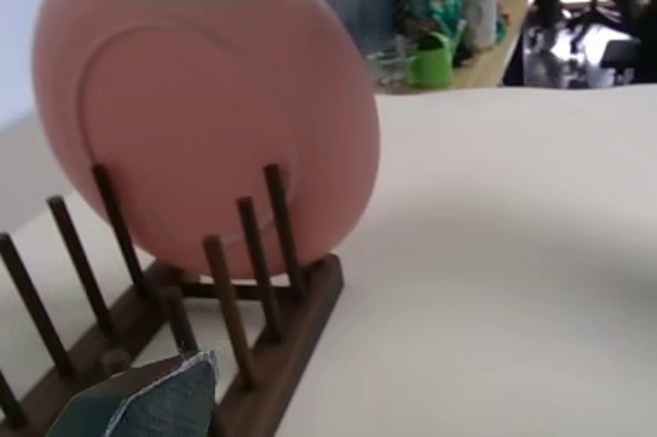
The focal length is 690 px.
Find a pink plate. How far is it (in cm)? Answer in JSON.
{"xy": [189, 96], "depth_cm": 32.8}
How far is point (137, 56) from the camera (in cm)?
32.1
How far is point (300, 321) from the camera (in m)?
0.361
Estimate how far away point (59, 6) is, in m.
0.317
